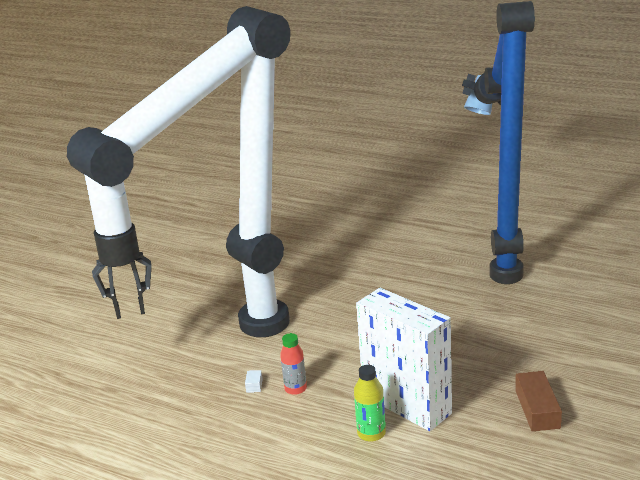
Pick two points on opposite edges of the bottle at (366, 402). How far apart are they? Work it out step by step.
Actual size ≈ 5.0 cm
Opposite edges: (355, 403), (383, 402)
Size in pixels = √((383 - 355)² + (403 - 402)²) = 28 px
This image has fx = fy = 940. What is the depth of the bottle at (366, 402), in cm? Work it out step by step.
Distance = focal length × actual size / size in pixels = 940 × 5.0 / 28 = 167.9 cm
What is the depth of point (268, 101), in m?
1.815
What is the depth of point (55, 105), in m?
3.415
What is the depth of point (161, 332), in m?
2.059
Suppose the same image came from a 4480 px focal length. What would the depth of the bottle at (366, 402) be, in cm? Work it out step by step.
Distance = focal length × actual size / size in pixels = 4480 × 5.0 / 28 = 800.0 cm
